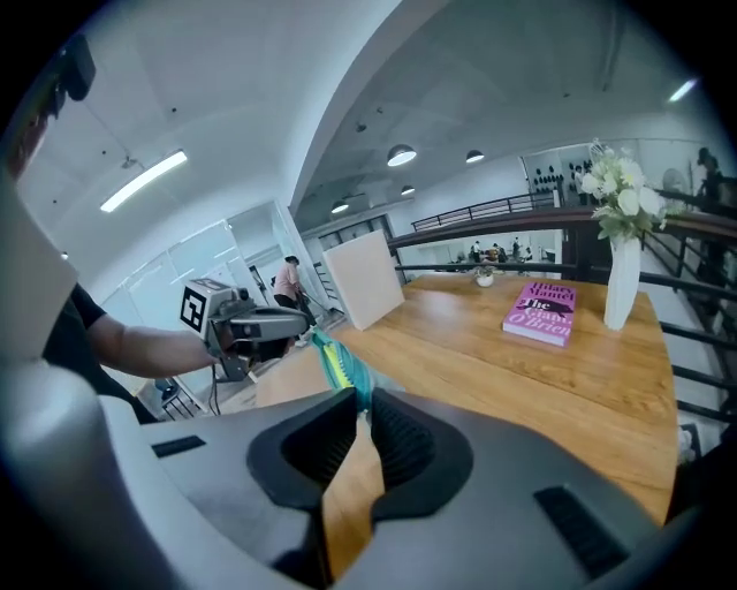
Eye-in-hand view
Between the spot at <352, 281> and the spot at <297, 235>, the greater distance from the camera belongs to the spot at <297, 235>.
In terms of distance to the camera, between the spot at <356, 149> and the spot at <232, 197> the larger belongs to the spot at <356, 149>.
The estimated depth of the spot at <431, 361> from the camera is 0.40 m.
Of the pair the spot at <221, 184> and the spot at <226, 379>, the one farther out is the spot at <221, 184>.
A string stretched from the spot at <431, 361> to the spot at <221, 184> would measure 3.54 m.
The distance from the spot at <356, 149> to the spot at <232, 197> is 2.53 m.
